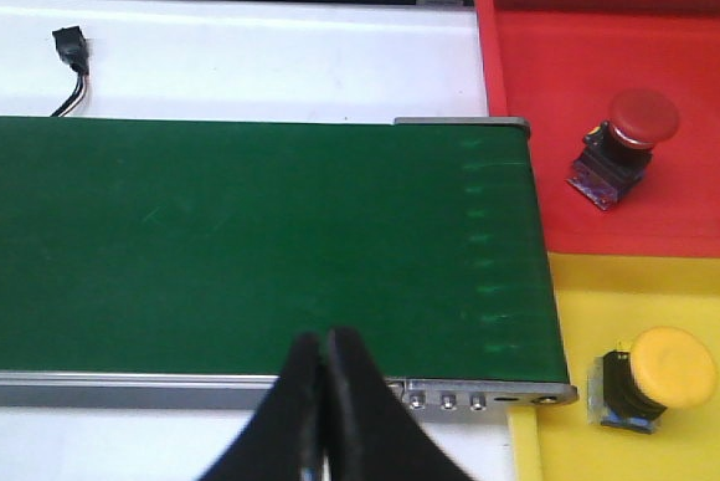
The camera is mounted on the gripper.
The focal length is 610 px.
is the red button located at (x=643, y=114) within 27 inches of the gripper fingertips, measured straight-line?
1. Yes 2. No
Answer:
1
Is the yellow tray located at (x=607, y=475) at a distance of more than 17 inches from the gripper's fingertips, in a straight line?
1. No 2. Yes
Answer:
1
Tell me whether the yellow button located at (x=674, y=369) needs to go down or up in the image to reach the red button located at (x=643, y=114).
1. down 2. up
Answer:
2
